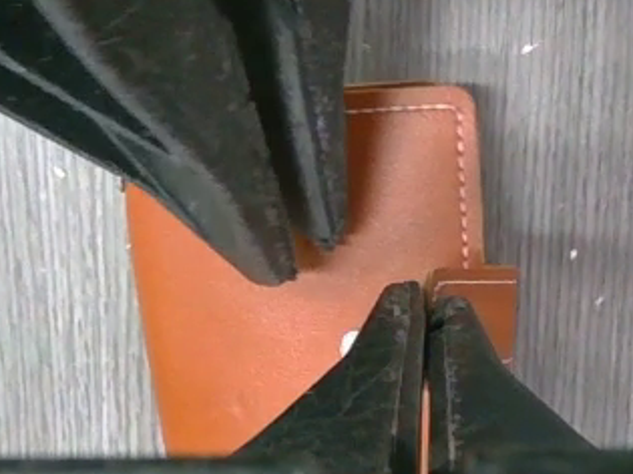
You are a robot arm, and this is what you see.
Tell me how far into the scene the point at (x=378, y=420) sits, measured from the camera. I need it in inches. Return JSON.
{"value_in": 3.6}
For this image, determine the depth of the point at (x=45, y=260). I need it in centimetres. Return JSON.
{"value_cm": 22.0}
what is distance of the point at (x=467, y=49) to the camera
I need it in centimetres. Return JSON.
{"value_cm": 17.9}
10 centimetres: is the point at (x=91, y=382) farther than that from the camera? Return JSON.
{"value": true}
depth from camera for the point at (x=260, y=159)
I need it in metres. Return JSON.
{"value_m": 0.137}
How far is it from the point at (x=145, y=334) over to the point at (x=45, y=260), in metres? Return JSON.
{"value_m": 0.038}
